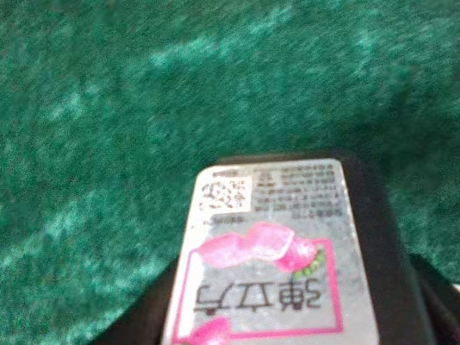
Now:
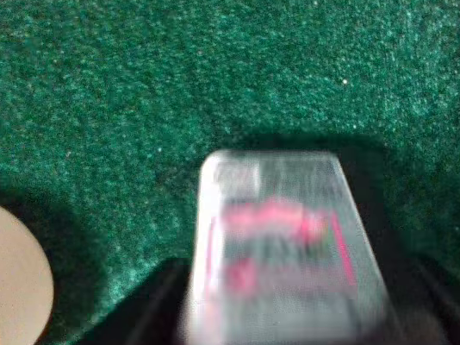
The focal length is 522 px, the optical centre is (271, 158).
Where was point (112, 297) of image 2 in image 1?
out of view
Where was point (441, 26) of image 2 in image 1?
out of view
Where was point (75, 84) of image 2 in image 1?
out of view
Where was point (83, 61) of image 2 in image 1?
out of view
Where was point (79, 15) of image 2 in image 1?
out of view
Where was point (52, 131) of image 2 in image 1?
out of view
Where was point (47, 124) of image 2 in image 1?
out of view
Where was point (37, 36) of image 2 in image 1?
out of view
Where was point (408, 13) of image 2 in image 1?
out of view
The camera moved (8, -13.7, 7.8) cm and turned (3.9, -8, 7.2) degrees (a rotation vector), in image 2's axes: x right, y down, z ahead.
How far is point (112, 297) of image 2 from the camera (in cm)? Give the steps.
Match in image 1: out of view, so can't triangulate
Depth ≈ 16.4 cm
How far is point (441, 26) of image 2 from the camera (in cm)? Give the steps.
Match in image 1: out of view, so can't triangulate
Depth ≈ 13.8 cm
